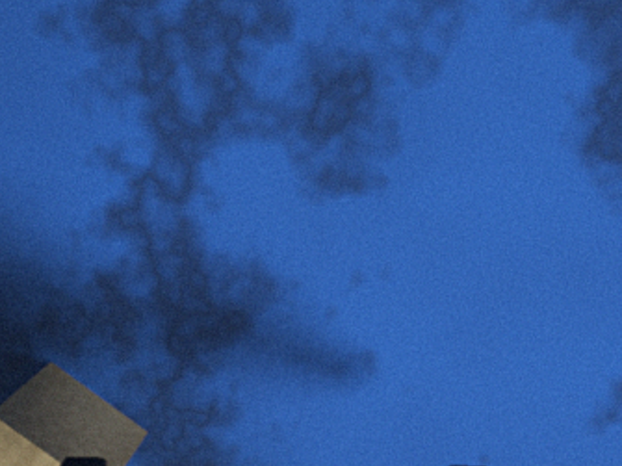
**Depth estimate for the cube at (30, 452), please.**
~192 mm

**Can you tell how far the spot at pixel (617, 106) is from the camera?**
~195 mm

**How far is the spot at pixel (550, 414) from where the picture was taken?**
~214 mm

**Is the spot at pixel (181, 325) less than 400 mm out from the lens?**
yes

